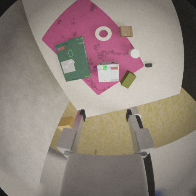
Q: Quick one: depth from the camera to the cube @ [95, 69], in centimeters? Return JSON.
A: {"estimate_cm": 31.8}
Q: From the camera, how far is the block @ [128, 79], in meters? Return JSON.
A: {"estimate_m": 0.312}
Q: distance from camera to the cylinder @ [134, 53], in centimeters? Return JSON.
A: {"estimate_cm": 25.1}
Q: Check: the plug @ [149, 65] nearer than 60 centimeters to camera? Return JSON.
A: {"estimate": true}
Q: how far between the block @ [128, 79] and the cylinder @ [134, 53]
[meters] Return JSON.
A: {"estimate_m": 0.108}
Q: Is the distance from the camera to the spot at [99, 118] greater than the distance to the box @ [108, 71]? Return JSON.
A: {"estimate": true}
